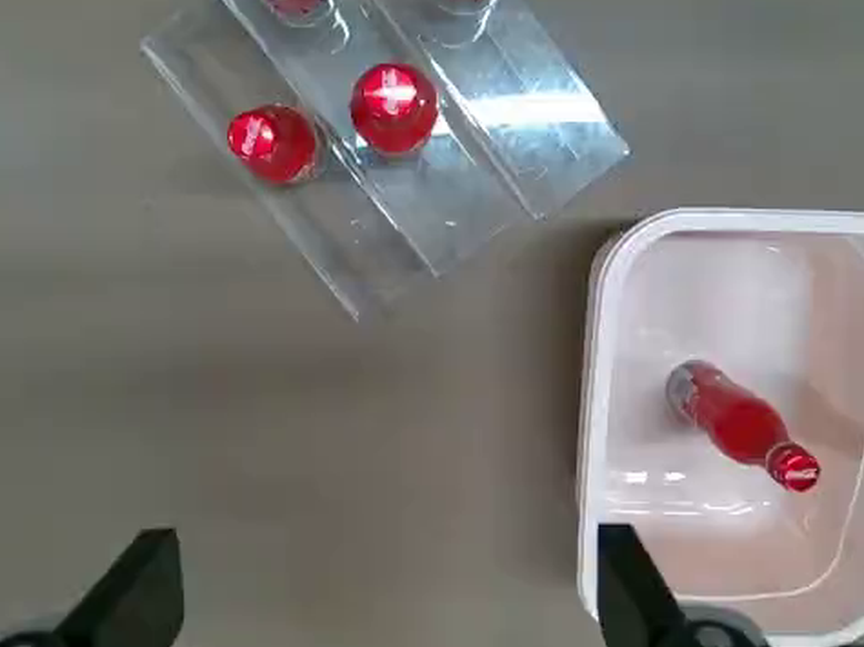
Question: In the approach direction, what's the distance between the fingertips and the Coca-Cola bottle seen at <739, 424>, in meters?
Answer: 0.354 m.

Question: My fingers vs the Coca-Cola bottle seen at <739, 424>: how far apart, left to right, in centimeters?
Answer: Right: 23.2 cm.

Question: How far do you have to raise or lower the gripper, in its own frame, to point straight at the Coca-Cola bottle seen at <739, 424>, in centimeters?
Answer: Down: 9.0 cm.

